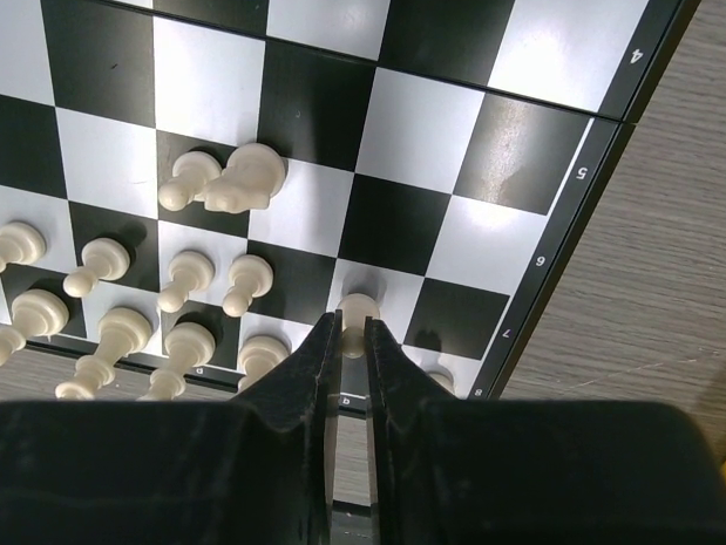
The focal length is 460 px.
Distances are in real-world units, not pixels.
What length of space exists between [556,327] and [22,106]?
20.5cm

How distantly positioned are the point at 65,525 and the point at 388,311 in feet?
0.473

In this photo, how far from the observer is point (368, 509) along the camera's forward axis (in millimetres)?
262

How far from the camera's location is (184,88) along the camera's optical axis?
134 mm

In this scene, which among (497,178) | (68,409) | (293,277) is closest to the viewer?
(68,409)

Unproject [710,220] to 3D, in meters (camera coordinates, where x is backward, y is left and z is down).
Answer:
(-0.161, -0.122, -0.018)

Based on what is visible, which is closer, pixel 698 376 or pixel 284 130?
pixel 284 130

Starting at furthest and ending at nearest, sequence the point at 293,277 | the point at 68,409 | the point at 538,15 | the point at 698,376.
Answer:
the point at 698,376 > the point at 293,277 > the point at 538,15 > the point at 68,409

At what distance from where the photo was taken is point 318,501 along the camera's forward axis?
0.086 metres

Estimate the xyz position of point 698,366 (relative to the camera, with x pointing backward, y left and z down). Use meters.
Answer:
(-0.193, -0.142, 0.040)

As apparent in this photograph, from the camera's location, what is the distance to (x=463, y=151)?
0.453 feet

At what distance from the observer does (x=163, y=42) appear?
128mm

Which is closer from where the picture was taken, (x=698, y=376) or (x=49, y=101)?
(x=49, y=101)

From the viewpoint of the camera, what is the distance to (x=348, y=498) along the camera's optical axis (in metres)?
0.259

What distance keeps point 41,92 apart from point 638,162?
7.52 inches

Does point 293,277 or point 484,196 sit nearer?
point 484,196

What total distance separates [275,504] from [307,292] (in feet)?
0.373

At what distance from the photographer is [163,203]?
0.422ft

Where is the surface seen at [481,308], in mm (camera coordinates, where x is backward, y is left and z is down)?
(-167, -43, 13)

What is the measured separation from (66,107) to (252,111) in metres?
0.059

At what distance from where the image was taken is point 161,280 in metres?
0.170

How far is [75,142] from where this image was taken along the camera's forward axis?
0.145m

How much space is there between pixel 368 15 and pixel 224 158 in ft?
0.197
